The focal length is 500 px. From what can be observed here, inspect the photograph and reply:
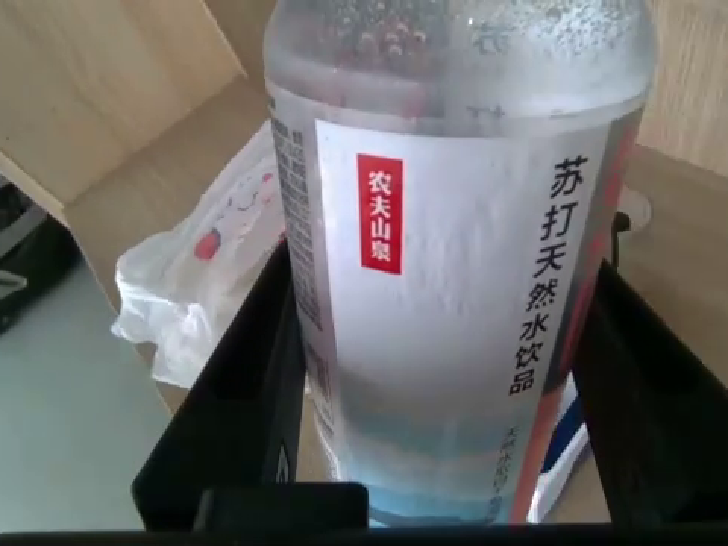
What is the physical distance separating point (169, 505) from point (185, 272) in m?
0.345

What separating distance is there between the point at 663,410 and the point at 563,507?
28.5cm

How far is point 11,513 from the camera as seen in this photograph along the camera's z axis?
1.334m

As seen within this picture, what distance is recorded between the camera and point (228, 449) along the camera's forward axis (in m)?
0.072

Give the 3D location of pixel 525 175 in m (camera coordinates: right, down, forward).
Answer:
(0.021, -0.013, 0.063)

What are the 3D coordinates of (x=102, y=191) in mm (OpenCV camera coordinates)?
(-357, -112, 690)

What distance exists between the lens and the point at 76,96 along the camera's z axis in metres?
0.647

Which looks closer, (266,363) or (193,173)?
(266,363)

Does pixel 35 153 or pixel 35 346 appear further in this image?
pixel 35 346

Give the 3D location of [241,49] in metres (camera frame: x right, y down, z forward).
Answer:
(-0.176, -0.325, 0.721)

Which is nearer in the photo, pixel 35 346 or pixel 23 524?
pixel 23 524

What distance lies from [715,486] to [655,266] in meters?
0.381

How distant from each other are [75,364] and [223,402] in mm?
1772

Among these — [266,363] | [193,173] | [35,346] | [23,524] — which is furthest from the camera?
[35,346]

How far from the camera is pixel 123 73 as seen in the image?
0.665 metres

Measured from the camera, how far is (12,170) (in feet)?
2.134

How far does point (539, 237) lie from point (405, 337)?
2.7 cm

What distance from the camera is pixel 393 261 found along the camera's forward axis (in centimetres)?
7.2

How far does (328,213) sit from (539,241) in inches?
1.21

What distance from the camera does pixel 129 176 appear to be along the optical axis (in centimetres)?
68.9

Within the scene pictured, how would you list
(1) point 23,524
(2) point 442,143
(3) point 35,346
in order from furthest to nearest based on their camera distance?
(3) point 35,346, (1) point 23,524, (2) point 442,143

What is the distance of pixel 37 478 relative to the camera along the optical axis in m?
1.380

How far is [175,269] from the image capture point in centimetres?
38.6
